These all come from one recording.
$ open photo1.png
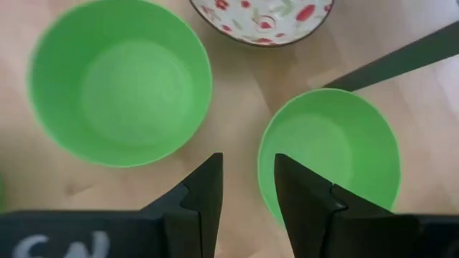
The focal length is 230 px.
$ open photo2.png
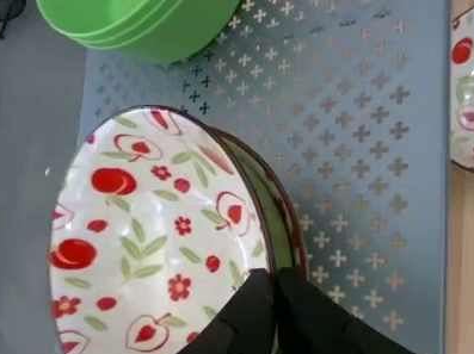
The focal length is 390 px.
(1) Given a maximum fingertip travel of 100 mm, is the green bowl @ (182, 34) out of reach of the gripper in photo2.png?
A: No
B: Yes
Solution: B
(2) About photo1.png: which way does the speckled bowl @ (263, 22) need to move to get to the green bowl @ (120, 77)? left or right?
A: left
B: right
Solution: A
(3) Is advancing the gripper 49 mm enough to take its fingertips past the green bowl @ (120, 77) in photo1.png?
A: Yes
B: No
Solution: B
